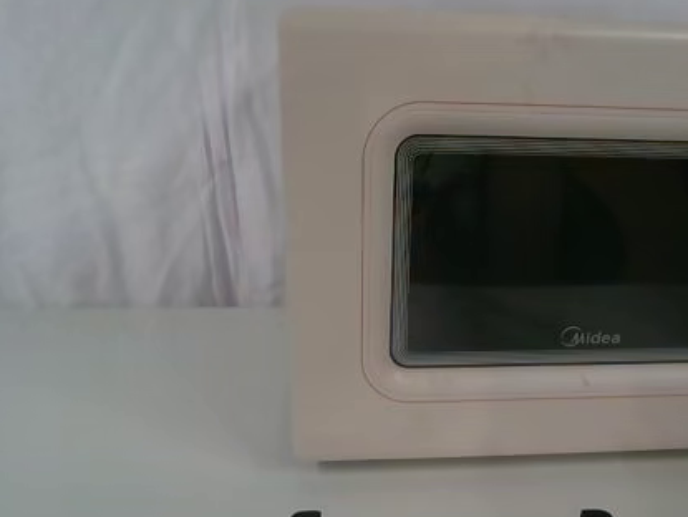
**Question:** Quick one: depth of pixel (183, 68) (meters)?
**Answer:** Pixel (183, 68) sits about 0.648 meters away.

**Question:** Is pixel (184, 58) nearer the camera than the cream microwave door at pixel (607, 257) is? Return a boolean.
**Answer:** False

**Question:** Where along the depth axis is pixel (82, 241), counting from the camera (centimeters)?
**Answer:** Pixel (82, 241) sits about 69.5 centimeters away.

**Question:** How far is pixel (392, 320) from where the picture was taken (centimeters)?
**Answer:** Looks like 34.9 centimeters.

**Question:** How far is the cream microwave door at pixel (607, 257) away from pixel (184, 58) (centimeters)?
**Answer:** I'd say 45.8 centimeters.

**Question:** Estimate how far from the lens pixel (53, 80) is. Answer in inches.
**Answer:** Approximately 25.6 inches.

